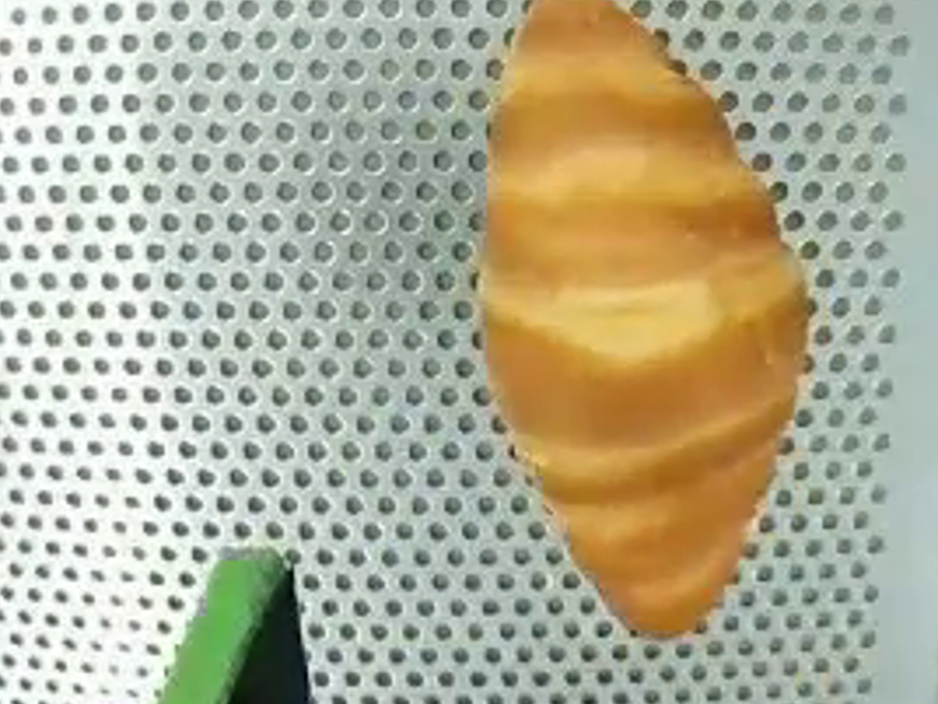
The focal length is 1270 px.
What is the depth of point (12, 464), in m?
0.290
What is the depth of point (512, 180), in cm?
25.4
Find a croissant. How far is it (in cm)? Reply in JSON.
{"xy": [645, 306], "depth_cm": 24.5}
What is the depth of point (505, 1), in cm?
28.3
